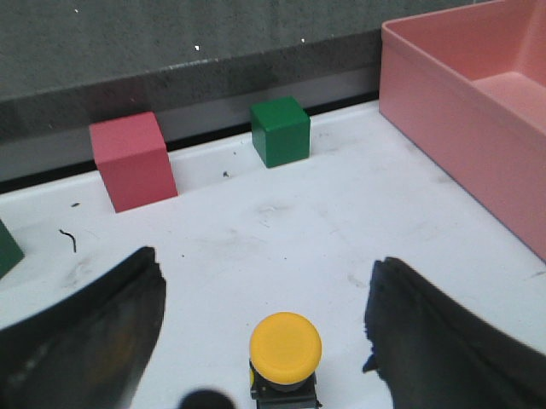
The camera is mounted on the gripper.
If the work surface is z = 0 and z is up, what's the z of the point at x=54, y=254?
The point at x=54, y=254 is 0.0 cm above the work surface.
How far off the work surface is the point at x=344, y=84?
The point at x=344, y=84 is 3.5 cm above the work surface.
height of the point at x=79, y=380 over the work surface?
The point at x=79, y=380 is 20.9 cm above the work surface.
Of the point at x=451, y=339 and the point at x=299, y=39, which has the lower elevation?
The one that's lower is the point at x=299, y=39.
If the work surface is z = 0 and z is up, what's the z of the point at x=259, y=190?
The point at x=259, y=190 is 0.0 cm above the work surface.
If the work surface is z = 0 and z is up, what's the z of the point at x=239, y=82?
The point at x=239, y=82 is 6.6 cm above the work surface.
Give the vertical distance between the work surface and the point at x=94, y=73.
The point at x=94, y=73 is 9.6 cm above the work surface.
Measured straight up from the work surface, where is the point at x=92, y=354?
The point at x=92, y=354 is 20.8 cm above the work surface.
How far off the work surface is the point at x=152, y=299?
The point at x=152, y=299 is 19.4 cm above the work surface.
